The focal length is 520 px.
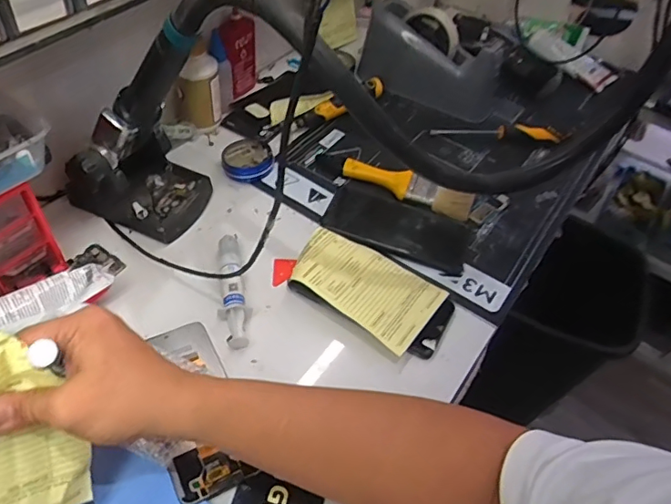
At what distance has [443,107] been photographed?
78.8 centimetres

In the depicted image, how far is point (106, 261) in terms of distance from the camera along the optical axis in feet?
1.743

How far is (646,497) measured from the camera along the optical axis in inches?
11.38

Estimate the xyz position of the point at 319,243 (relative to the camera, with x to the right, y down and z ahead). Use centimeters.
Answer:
(-1.8, -0.8, 54.8)

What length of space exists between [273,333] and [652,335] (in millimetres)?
1288

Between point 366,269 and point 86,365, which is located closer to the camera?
point 86,365

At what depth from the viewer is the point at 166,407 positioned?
1.053 ft

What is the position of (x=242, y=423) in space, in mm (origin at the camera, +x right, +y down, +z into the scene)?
(-63, 115, 342)

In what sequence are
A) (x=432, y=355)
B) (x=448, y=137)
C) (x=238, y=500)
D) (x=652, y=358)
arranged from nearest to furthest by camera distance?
1. (x=238, y=500)
2. (x=432, y=355)
3. (x=448, y=137)
4. (x=652, y=358)

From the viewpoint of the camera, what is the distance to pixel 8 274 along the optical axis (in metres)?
0.470

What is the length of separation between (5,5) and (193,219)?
269 mm

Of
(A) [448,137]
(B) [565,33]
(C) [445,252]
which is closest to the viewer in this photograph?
(C) [445,252]

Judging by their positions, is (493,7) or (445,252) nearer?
(445,252)

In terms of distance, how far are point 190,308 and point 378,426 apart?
241 mm

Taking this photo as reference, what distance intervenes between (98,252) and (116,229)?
38 millimetres

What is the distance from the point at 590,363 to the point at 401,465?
64.0 cm

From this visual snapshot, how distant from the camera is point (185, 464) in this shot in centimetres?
40.5

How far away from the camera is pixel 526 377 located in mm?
932

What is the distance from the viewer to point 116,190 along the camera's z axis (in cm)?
53.1

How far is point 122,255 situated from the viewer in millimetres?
543

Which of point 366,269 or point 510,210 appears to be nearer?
point 366,269

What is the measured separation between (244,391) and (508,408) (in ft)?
2.445

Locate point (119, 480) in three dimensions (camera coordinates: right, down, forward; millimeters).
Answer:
(-169, 179, 392)
